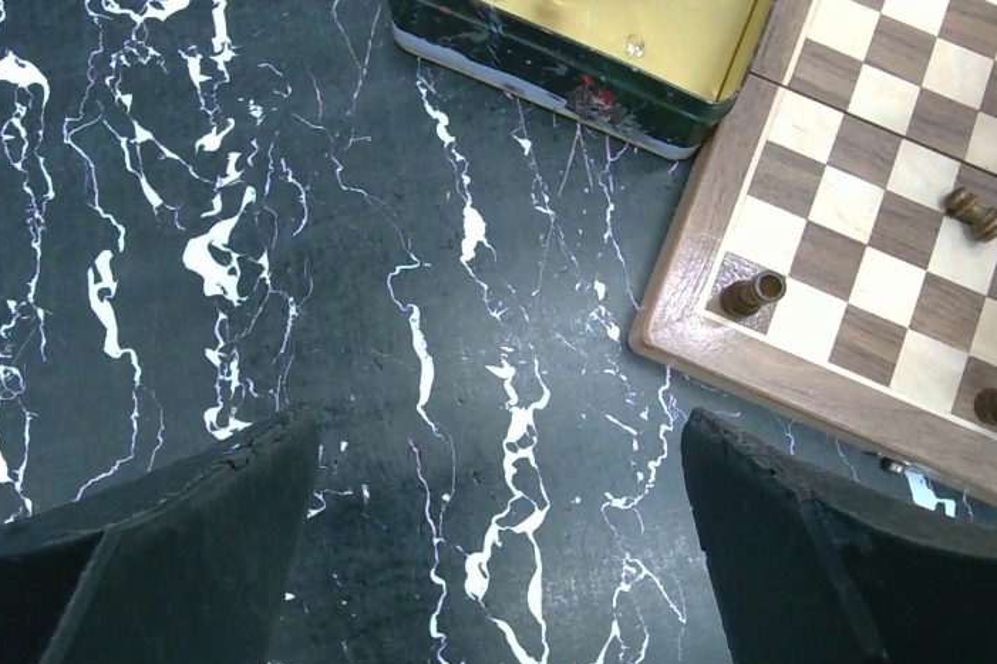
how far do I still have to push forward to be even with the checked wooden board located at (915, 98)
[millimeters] Estimated 201 millimeters.
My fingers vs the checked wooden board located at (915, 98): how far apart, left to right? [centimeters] 20.1 centimeters to the right.
